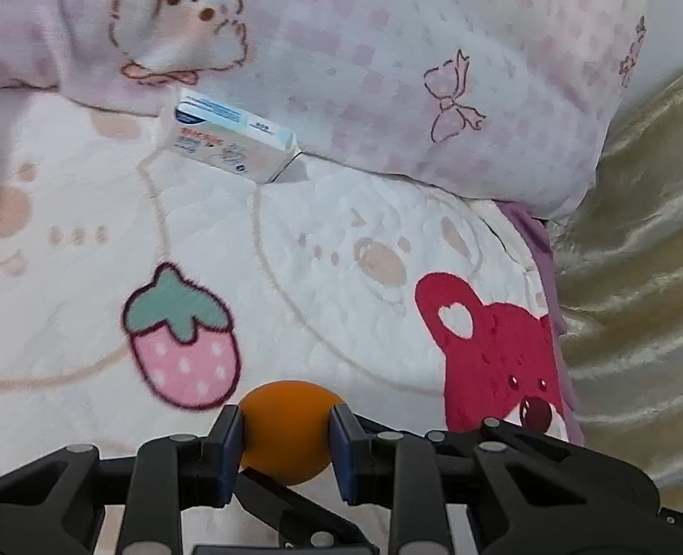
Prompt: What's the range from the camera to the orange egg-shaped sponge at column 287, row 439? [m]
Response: 0.148 m

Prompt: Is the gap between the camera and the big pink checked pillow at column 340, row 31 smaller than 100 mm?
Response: no

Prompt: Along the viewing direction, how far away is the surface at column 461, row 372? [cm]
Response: 34.8 cm

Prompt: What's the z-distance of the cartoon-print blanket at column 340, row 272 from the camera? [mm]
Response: 323 mm

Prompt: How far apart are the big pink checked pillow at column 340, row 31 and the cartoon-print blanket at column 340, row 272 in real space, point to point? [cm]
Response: 16.7 cm

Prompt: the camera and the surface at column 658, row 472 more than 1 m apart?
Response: no

